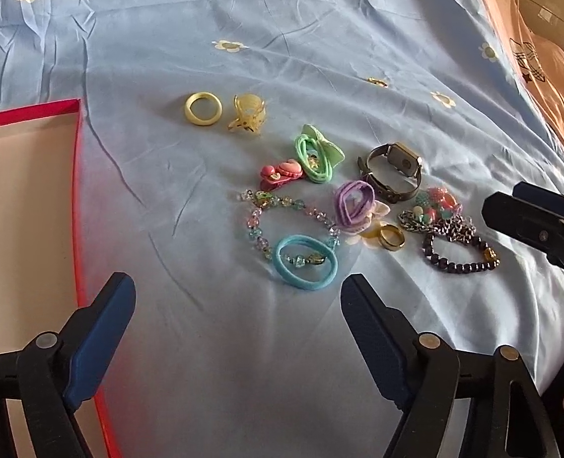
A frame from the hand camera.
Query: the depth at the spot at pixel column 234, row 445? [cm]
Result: 12.8
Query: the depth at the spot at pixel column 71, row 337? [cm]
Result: 6.8
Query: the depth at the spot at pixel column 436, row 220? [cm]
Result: 25.0
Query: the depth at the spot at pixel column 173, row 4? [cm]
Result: 35.8
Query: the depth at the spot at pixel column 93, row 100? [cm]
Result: 27.0
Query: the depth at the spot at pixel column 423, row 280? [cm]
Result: 20.5
